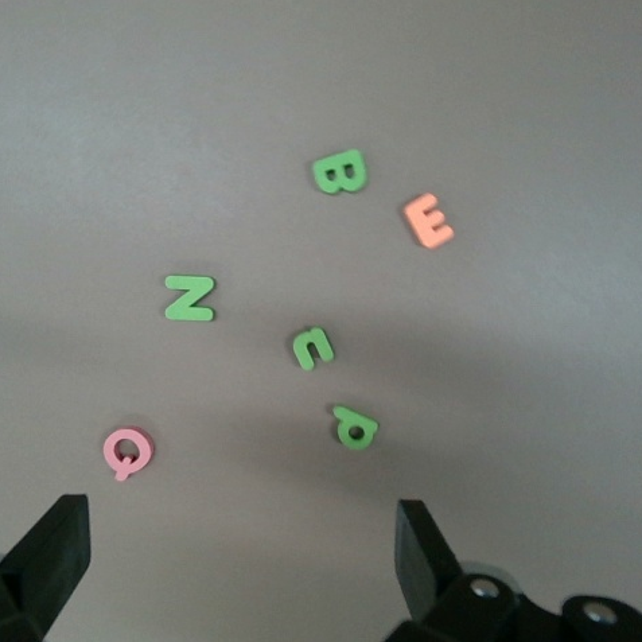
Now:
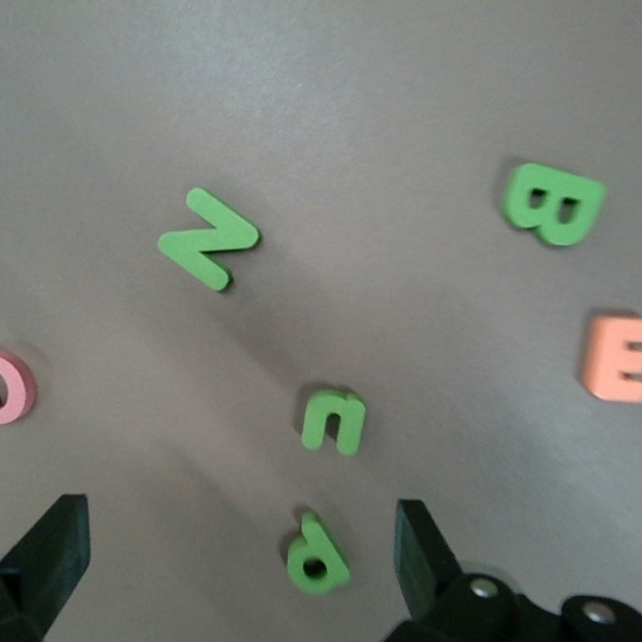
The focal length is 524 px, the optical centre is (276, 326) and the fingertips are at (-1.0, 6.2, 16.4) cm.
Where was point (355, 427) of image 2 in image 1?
[324, 342]
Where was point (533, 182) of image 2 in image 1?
[324, 168]
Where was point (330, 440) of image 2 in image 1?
[316, 359]
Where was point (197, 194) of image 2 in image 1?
[170, 279]
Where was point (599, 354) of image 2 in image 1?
[415, 226]
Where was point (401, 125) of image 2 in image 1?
[245, 182]
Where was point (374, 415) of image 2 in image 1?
[330, 329]
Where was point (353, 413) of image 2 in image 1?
[318, 336]
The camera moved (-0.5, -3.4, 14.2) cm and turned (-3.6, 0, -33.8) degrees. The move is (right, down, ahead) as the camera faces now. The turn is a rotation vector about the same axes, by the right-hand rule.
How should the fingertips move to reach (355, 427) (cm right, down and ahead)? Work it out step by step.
Same point in image 1: (324, 342)
Lens distortion: small
With the camera's turn undone = (324, 342) rotated by (3.6, 0, 33.8) degrees = (316, 335)
Shift in y = 335 - 427 = -92 px
Pixels from centre = 335 - 326 = 9 px
Depth = (focal length * move down - pixels from centre * move ahead) / shift = (524 * (-3.4) - 9 * 14.2) / (-92) = (-1781.6 - 127.8) / (-92) = -1909.4 / (-92) = 20.8 cm
Right of the camera = (x - centre x) * depth / focal length = (355 - 276) * 20.8 / 524 = 3.1 cm
Down from the camera = (y - centre y) * depth / focal length = (427 - 326) * 20.8 / 524 = 4.0 cm
From the fingertips = (right, down, depth) - fingertips = (3.1, 4.0, 20.8) - (-1.0, 6.2, 16.4) = (4.1, -2.2, 4.4) cm
Would the fingertips close on that exact spot? no
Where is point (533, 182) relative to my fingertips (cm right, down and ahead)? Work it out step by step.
Same point in image 1: (324, 168)
Lens distortion: small
With the camera's turn undone = (324, 168) rotated by (3.6, 0, 33.8) degrees = (416, 188)
Shift in x = 416 - 533 = -117 px
Pixels from centre = 416 - 276 = 140 px
Depth = (focal length * move right - pixels from centre * move ahead) / shift = (524 * (-0.5) - 140 * 14.2) / (-117) = (-262 - 1988) / (-117) = -2250 / (-117) = 19.2 cm
Right of the camera = (x - centre x) * depth / focal length = (533 - 276) * 19.2 / 524 = 9.4 cm
Down from the camera = (y - centre y) * depth / focal length = (182 - 326) * 19.2 / 524 = -5.3 cm
From the fingertips = (right, down, depth) - fingertips = (9.4, -5.3, 19.2) - (-1.0, 6.2, 16.4) = (10.4, -11.5, 2.8) cm
Would the fingertips close on that exact spot? no
